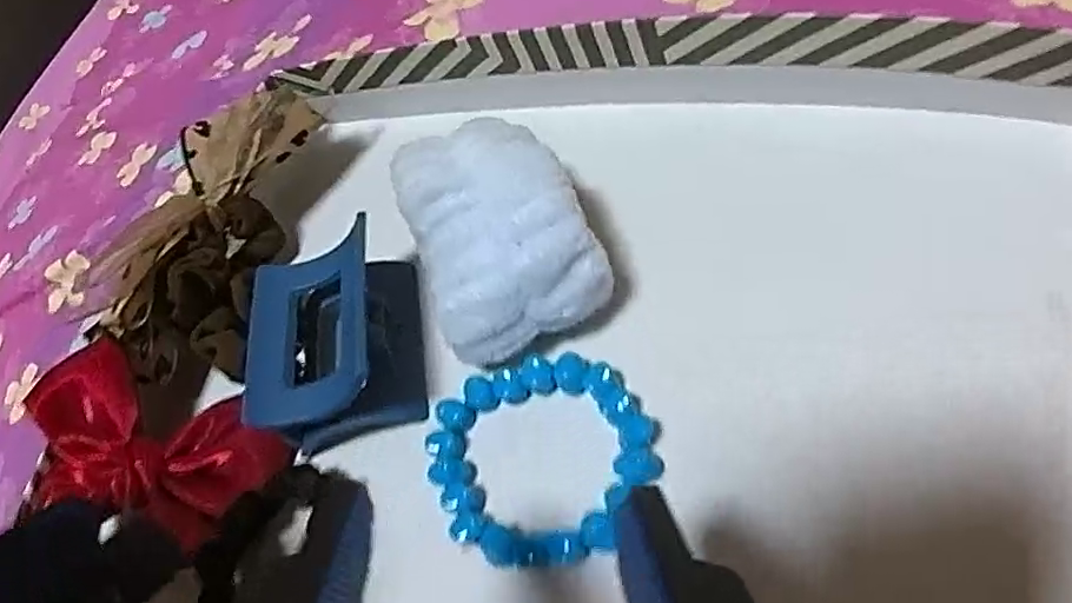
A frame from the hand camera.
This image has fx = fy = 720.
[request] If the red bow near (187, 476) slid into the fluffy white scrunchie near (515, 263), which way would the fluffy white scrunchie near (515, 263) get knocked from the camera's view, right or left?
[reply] right
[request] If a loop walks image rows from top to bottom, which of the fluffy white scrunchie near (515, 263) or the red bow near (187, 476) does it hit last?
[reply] the red bow
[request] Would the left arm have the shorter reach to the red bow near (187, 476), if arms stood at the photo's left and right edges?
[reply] yes
